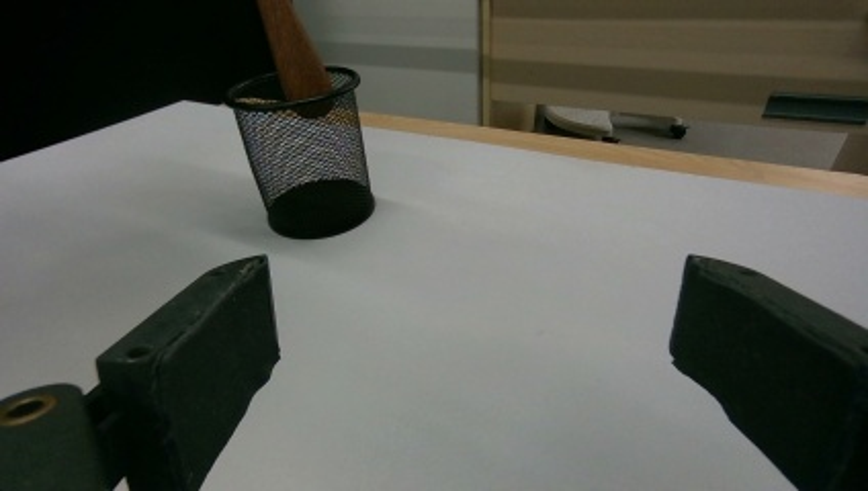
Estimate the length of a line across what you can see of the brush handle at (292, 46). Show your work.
True span ~ 2.6 cm
Opposite edges: (273, 53), (310, 41)
Span in pixels = sqrt((310 - 273)**2 + (53 - 41)**2) = 39 px
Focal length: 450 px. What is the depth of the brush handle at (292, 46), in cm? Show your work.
Depth = focal length * true span / span in pixels = 450 * 2.6 / 39 = 30.0 cm
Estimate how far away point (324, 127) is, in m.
0.283
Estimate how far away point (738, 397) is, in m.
0.081
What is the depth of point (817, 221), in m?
0.301
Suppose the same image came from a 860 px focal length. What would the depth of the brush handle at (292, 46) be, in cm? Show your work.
Depth = focal length * true span / span in pixels = 860 * 2.6 / 39 = 57.3 cm
